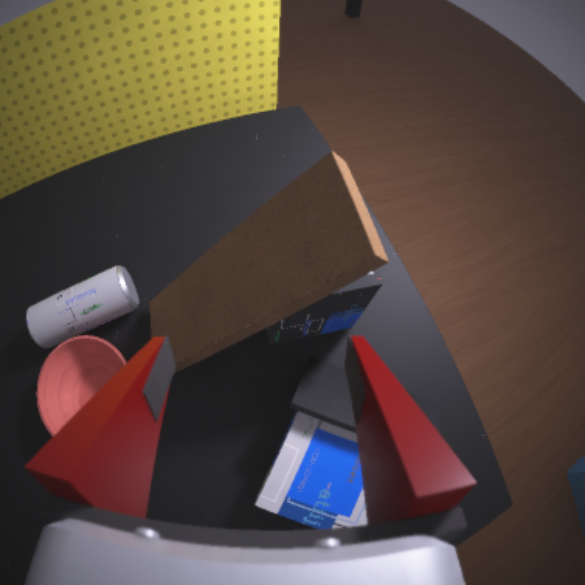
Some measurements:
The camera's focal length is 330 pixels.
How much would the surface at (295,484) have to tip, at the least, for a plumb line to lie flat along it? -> 90°
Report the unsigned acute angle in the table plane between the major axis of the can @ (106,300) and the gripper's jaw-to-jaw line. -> 26°
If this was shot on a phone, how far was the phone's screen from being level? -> 24°
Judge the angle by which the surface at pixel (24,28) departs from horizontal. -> 89°
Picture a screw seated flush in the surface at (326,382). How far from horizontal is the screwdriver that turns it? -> 47°
